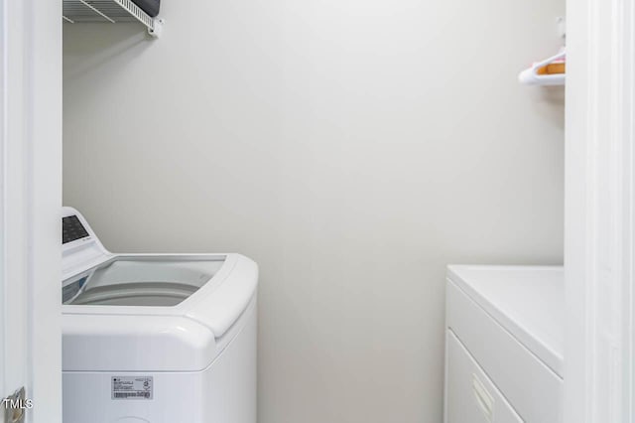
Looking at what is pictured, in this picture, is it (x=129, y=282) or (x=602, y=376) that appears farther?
(x=129, y=282)

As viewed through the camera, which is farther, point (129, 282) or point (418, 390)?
point (418, 390)

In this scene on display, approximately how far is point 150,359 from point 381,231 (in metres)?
0.95

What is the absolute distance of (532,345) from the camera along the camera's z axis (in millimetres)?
825

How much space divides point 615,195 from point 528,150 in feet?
3.57

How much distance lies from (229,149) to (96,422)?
0.97 m

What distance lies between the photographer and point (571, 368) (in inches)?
22.9

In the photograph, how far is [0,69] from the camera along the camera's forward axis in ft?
1.37

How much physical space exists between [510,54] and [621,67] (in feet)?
3.64

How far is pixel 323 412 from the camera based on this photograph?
1529 mm

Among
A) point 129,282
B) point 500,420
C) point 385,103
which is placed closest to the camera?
point 500,420

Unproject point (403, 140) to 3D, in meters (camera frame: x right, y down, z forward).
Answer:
(0.29, -0.24, 1.49)

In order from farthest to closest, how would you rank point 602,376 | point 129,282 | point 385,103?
point 385,103 → point 129,282 → point 602,376

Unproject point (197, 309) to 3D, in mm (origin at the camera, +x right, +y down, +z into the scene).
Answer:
(-217, 178, 788)

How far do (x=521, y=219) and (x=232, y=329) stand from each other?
1.09m

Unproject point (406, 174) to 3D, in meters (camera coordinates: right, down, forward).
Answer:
(0.31, -0.13, 1.50)

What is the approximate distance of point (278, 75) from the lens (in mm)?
1489

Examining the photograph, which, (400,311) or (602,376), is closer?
(602,376)

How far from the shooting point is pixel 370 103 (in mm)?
1487

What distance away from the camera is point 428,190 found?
1.50 meters

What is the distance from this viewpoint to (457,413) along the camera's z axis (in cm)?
131

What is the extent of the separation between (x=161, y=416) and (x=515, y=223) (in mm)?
1259

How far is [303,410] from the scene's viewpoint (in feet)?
5.02
